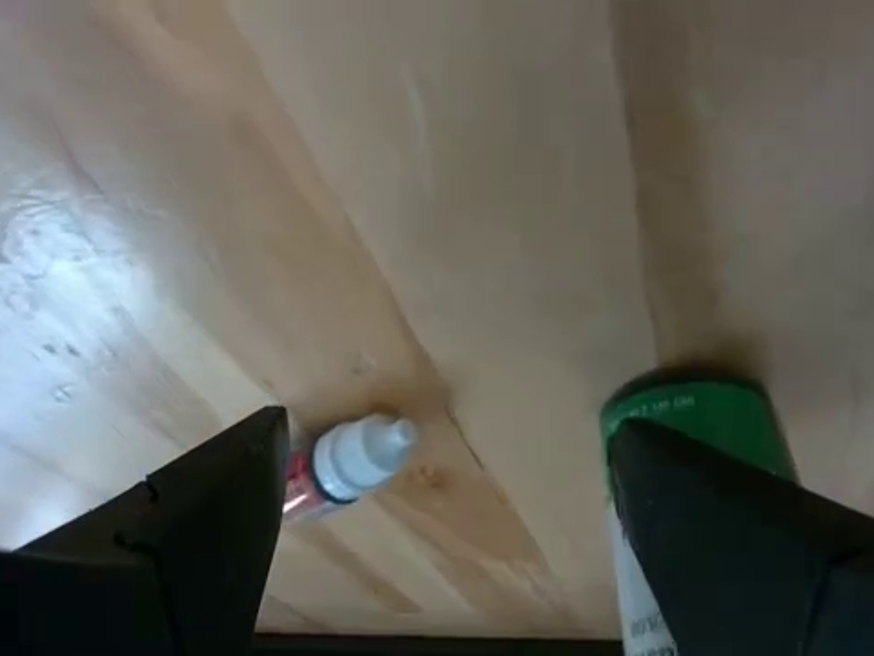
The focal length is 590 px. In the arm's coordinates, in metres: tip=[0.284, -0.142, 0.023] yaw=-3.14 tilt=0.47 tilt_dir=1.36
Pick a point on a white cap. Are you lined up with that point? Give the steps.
White cap: pixel (363, 452)
Where the gripper would land: (460, 363)
Error right in the picture ≈ -0.020 m
Error up in the picture ≈ -0.020 m
Picture right, in the arm's axes = (cos(yaw), sin(yaw)) = (cos(-3.14), sin(-3.14)) = (-1.000, -0.002)
Picture up, in the arm's axes = (-sin(yaw), cos(yaw)) = (0.002, -1.000)
Move = error right · picture right + error up · picture up = -0.020 · (-1.000, -0.002) + (-0.020) · (0.002, -1.000) = (0.020, 0.020) m
Goal = tip + move = (0.284, -0.142) + (0.020, 0.020) = (0.304, -0.122) m
Length of the move = √(0.020² + 0.020²) = 0.028 m
Lined up (within 0.02 m)? 0.028 ≥ 0.02, so no
